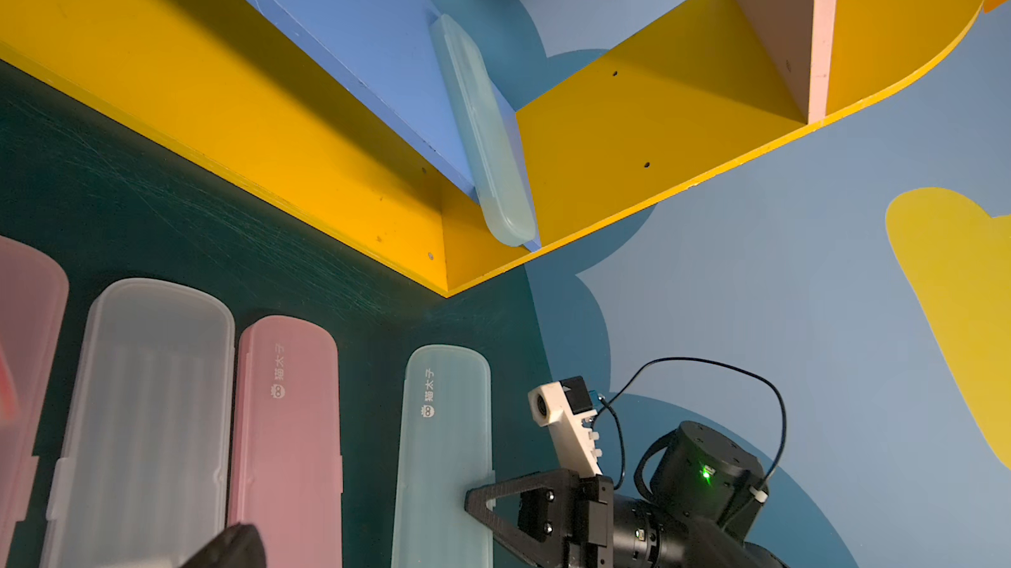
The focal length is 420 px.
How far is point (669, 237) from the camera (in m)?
0.745
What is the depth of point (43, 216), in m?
0.234
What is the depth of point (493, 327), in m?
0.627
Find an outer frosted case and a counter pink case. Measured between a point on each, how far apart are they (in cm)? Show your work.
Outer frosted case: at (137, 482), depth ≈ 22.2 cm
Counter pink case: at (286, 482), depth ≈ 28.6 cm
Offset in the image plane ≈ 5.7 cm
Depth offset = 28.6 - 22.2 = 6.4 cm
Straight-line distance = sqrt(offset in the image plane^2 + depth offset^2) = sqrt(5.7^2 + 6.4^2) = 8.6 cm
